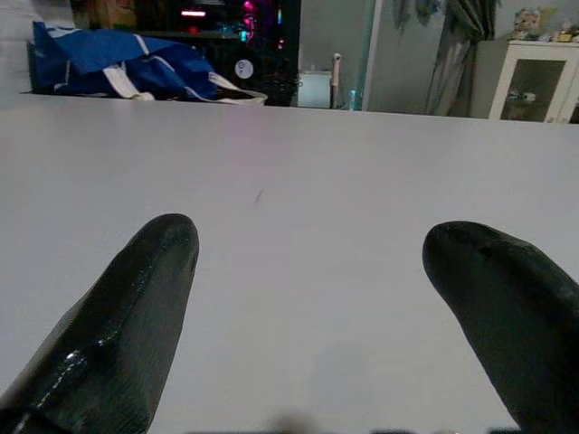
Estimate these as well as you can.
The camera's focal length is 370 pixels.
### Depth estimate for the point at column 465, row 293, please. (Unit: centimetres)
I'd estimate 9.0 centimetres.

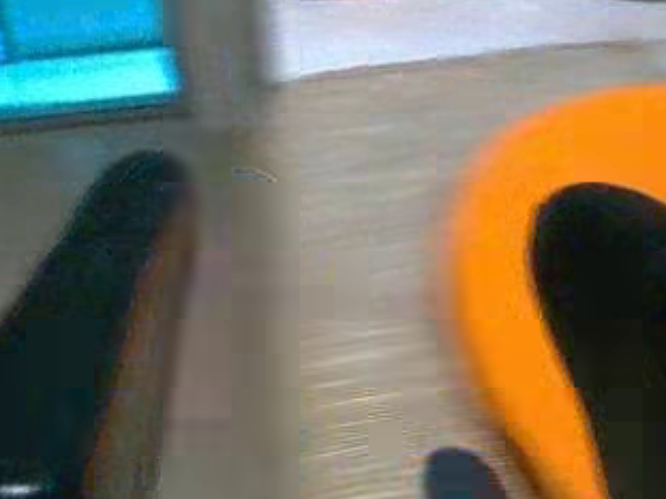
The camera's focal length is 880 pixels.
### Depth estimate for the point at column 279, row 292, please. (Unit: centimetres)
I'd estimate 24.2 centimetres.

